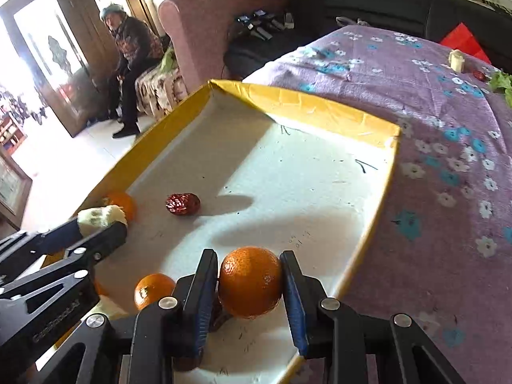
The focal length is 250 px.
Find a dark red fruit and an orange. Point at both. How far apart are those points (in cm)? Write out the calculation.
Dark red fruit: at (179, 203), depth ≈ 20.8 cm
Orange: at (250, 280), depth ≈ 10.0 cm
Gap across the image ≈ 6.6 cm
Depth gap = 20.8 - 10.0 = 10.8 cm
Total distance = sqrt(gap across the image^2 + depth gap^2) = sqrt(6.6^2 + 10.8^2) = 12.7 cm
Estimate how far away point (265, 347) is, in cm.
14.0
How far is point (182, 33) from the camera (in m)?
0.98
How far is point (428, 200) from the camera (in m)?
0.18
